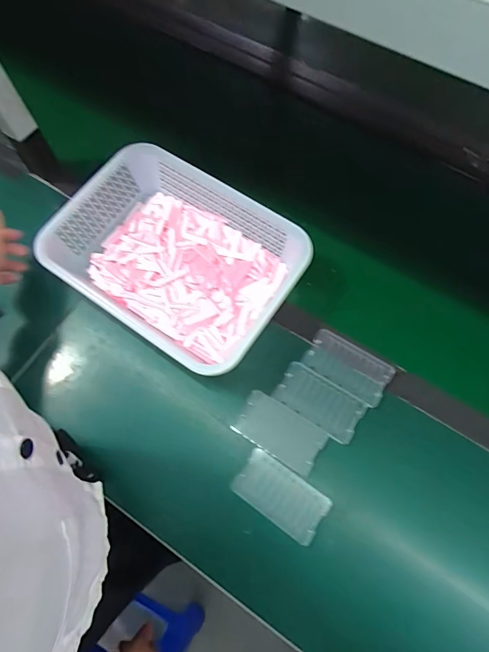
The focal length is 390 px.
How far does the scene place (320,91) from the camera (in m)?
0.718

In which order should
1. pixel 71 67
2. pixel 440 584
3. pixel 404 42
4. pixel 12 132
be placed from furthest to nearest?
pixel 71 67, pixel 12 132, pixel 440 584, pixel 404 42

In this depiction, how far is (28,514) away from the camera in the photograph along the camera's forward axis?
10.27 inches

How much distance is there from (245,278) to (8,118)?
412 millimetres

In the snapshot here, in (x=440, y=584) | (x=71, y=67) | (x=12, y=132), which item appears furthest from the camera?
(x=71, y=67)

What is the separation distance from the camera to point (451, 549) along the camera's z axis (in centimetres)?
52.5

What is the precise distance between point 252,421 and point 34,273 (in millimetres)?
392

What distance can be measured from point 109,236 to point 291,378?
36.8 cm

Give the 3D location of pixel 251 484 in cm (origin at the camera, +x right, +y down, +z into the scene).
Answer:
(0.9, 20.8, 51.4)

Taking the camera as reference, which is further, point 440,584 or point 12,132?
point 12,132

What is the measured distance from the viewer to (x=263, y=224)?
580 mm

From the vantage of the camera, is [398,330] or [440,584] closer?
[440,584]

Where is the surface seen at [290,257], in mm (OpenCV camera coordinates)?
(71, -105, 599)

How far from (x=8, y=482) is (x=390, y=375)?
47.2cm

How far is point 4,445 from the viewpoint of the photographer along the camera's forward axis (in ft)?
0.910

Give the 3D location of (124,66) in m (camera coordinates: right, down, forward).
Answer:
(-0.218, -0.474, 0.713)

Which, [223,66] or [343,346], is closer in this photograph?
[343,346]

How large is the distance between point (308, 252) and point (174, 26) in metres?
0.553

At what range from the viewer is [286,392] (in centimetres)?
55.4

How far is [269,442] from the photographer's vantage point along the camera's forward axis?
1.754 feet

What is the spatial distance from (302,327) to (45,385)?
38.7cm

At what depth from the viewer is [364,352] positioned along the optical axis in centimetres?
57.0

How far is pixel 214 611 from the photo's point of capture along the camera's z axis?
98.9 cm
